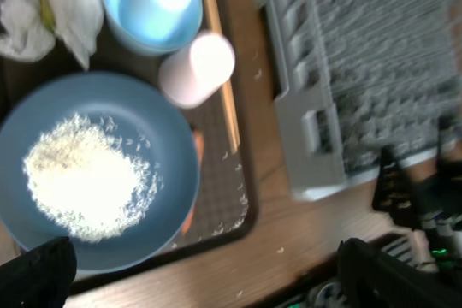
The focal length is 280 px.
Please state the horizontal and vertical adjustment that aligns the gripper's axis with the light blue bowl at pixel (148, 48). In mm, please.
left 68 mm, then up 41 mm
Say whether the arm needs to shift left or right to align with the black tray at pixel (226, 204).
right
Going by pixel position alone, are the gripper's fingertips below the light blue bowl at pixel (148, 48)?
yes
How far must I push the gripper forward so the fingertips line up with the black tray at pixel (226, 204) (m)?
0.254 m
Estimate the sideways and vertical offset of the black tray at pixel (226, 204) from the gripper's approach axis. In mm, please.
right 28 mm, then down 167 mm
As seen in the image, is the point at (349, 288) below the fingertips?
yes
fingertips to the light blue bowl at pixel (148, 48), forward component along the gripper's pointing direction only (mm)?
276 mm
